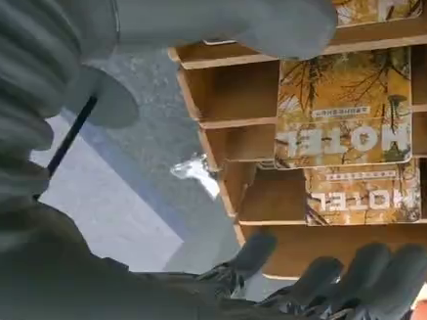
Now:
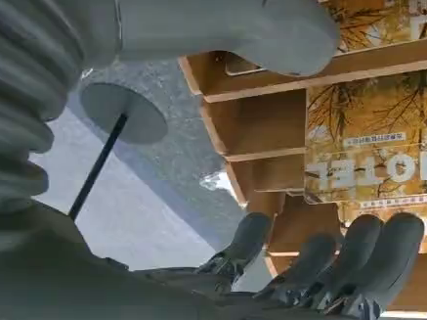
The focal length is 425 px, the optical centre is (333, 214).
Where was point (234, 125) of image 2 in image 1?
[210, 93]
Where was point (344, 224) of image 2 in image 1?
[310, 195]
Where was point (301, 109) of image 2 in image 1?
[274, 81]
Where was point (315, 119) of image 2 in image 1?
[287, 92]
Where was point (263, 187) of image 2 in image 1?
[235, 156]
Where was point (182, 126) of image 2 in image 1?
[154, 112]
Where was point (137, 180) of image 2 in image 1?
[104, 165]
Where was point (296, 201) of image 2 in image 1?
[266, 173]
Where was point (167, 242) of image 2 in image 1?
[133, 230]
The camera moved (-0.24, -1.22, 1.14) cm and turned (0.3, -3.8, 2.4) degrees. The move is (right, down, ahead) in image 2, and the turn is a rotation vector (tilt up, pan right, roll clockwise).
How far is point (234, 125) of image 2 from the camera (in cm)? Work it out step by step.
In image 1: (210, 93)
Lens distortion: small
With the camera's turn undone = (210, 93) rotated by (-0.3, 3.8, -2.4) degrees = (235, 102)
Disparity in y = 102 - 125 = -23 px
Pixels from centre = 102 - 214 = -112 px
Depth = (focal length * move down - pixels from centre * move ahead) / disparity = (425 * (-1.22) - (-112) * 1.14) / (-23) = (-518.5 - (-127.68)) / (-23) = -390.82 / (-23) = 17.0 cm
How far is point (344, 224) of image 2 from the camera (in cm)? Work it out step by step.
In image 1: (310, 195)
Lens distortion: small
With the camera's turn undone = (310, 195) rotated by (-0.3, 3.8, -2.4) degrees = (337, 198)
Disparity in y = 198 - 224 = -26 px
Pixels from centre = 198 - 214 = -16 px
Depth = (focal length * move down - pixels from centre * move ahead) / disparity = (425 * (-1.22) - (-16) * 1.14) / (-26) = (-518.5 - (-18.24)) / (-26) = -500.26 / (-26) = 19.2 cm
